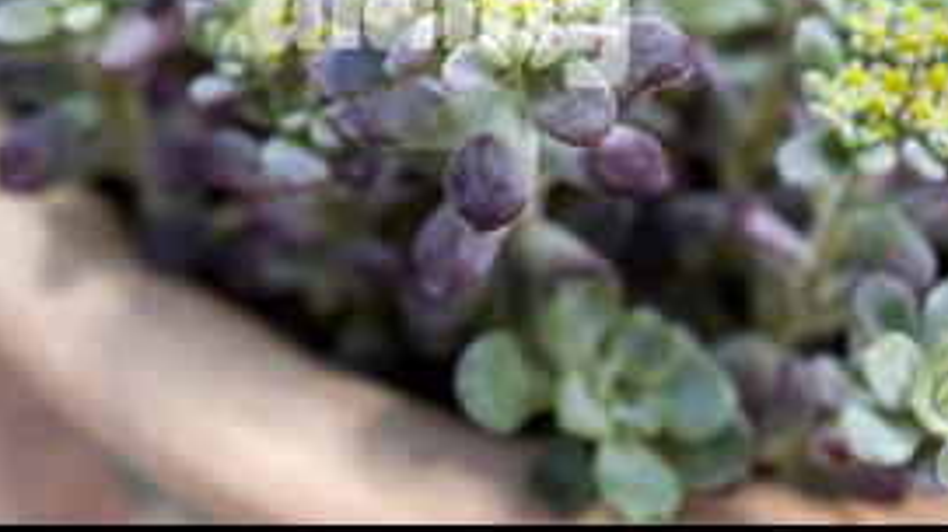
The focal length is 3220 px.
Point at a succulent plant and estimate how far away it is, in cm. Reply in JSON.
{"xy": [613, 397], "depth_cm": 37.5}
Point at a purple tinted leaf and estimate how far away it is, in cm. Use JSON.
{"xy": [491, 180], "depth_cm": 33.6}
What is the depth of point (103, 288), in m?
0.396
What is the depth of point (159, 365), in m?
0.386
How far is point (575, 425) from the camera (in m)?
0.365
